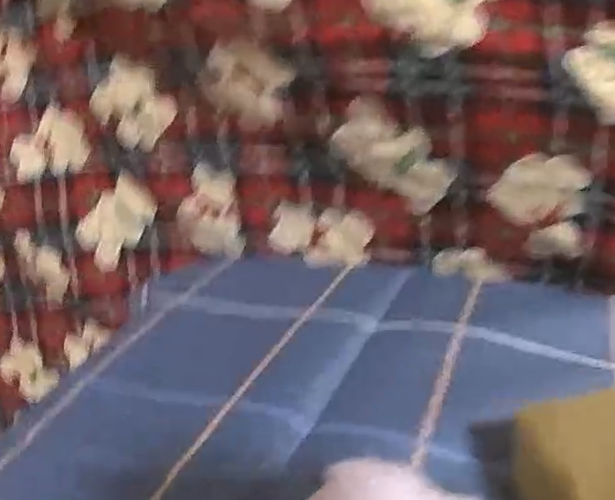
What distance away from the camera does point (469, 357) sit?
0.888 feet

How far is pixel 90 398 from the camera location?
262 mm

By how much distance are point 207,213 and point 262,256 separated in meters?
0.06

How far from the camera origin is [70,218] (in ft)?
1.53

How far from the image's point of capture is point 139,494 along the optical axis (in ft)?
0.64

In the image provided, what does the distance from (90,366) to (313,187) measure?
191 millimetres

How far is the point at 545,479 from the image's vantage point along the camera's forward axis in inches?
5.98

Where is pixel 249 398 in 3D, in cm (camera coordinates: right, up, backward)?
(-2.7, -6.8, -24.9)

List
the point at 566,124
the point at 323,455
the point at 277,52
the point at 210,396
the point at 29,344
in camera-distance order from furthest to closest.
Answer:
the point at 29,344 → the point at 277,52 → the point at 566,124 → the point at 210,396 → the point at 323,455

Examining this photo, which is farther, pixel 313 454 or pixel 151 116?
pixel 151 116

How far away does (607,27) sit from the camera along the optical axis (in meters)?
0.26

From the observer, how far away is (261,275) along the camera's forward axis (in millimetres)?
386

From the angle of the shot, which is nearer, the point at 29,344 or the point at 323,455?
the point at 323,455

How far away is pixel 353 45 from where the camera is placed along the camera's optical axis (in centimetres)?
31.4

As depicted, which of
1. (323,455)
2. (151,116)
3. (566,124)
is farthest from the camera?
(151,116)

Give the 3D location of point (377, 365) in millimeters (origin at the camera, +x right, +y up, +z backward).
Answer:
(35, -56, -270)

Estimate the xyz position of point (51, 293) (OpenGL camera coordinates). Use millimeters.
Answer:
(-245, -31, -499)

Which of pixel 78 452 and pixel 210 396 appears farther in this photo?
pixel 210 396

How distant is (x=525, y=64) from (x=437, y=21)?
0.173ft

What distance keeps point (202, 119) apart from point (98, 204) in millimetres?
133

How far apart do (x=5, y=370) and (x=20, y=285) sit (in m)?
0.12

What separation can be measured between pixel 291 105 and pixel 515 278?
0.597 ft

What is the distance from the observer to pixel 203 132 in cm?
39.9
